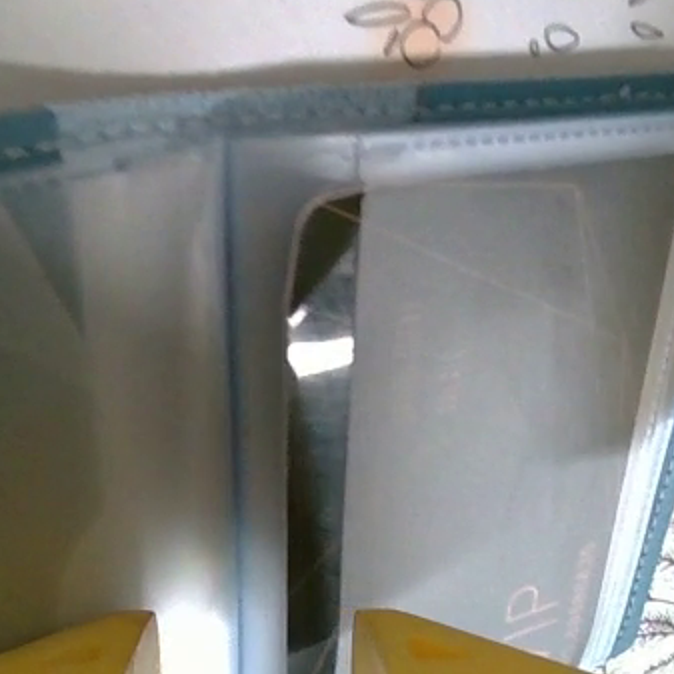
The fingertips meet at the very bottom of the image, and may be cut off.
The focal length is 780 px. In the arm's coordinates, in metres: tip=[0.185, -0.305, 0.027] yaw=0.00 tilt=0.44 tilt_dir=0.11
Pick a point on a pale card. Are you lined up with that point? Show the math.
Pale card: at (517, 381)
Spot straight below the gripper: (253, 637)
Gap right in the image ≈ 0.035 m
Gap up in the image ≈ 0.027 m
Image right, in the arm's axes = (cos(yaw), sin(yaw)) = (cos(0.00), sin(0.00)) = (1.000, 0.000)
Image up, in the arm's axes = (-sin(yaw), cos(yaw)) = (0.000, 1.000)
Move = gap right × image right + gap up × image up = 0.035 × (1.000, 0.000) + 0.027 × (0.000, 1.000) = (0.035, 0.027) m
New position = tip + move = (0.185, -0.305) + (0.035, 0.027) = (0.220, -0.278) m
Length of the move = √(0.035² + 0.027²) = 0.044 m
Lined up (within 0.02 m)? 0.044 ≥ 0.02, so no
